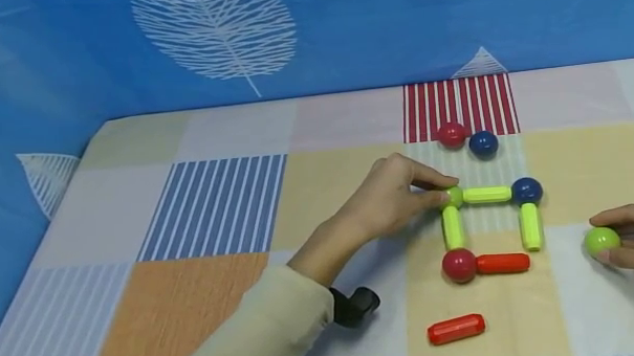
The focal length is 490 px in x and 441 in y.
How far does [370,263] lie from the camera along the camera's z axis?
0.516 meters

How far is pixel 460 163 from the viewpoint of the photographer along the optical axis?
0.561 m

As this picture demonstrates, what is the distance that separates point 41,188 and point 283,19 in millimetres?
345

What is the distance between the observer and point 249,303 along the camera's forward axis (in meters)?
0.403

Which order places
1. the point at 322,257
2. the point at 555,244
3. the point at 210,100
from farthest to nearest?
the point at 210,100
the point at 555,244
the point at 322,257

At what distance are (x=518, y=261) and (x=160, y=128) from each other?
19.32 inches

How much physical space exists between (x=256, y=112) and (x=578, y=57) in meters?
0.446

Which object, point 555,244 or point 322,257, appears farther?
point 555,244

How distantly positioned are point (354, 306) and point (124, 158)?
0.392 metres

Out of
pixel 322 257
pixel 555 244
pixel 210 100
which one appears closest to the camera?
pixel 322 257

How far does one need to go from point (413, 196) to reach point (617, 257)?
7.75 inches

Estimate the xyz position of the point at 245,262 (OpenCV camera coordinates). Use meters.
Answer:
(-0.070, 0.096, 0.565)

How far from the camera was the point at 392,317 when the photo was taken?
48.1 centimetres

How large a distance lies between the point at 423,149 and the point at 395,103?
0.304ft

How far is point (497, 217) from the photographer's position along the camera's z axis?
50.9cm

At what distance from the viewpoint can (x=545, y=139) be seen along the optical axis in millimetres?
587

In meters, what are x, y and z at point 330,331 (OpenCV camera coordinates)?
(0.016, 0.160, 0.497)

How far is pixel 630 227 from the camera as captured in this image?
427mm

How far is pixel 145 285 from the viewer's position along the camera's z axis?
58.0 cm

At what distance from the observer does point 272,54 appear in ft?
2.015

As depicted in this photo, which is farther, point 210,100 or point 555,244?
point 210,100

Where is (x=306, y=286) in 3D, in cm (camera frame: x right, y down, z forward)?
(-0.5, 9.1, 39.9)

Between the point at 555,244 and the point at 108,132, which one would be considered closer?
the point at 555,244
